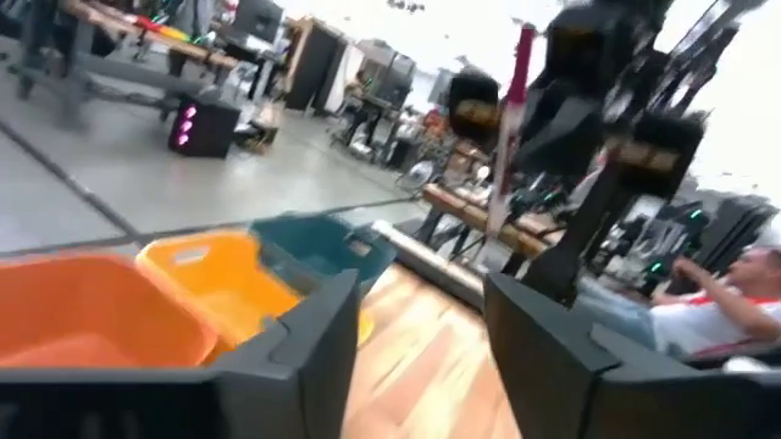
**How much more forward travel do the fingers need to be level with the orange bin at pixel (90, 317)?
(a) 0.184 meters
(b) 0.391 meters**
a

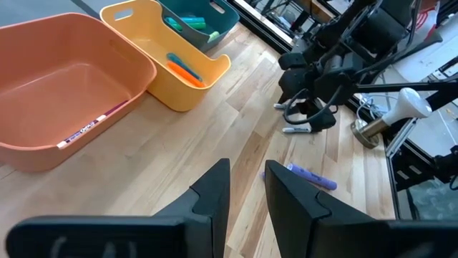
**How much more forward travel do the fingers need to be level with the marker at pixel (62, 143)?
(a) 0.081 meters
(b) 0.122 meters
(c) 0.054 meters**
b

